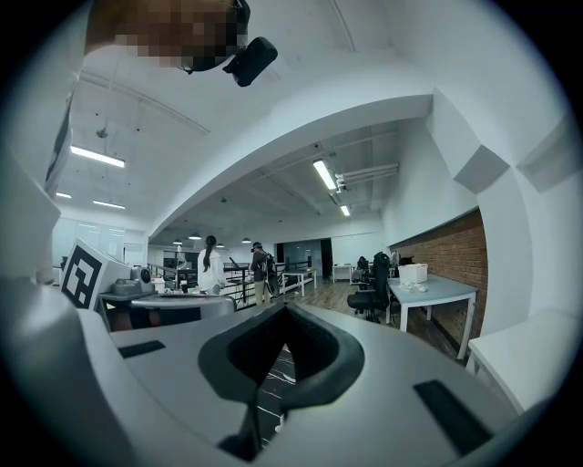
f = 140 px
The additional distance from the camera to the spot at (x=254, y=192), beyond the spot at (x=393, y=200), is 1.03m.
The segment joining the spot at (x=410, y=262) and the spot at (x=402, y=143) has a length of 2.11m.
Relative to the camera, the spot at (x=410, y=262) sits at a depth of 2.09m.
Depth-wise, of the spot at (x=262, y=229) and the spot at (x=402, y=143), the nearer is the spot at (x=402, y=143).
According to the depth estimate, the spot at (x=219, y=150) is 1.52m from the camera.
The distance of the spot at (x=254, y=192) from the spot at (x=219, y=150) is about 2.60m.
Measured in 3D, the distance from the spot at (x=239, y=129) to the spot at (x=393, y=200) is 3.77m.
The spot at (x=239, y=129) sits 1.36m from the camera.
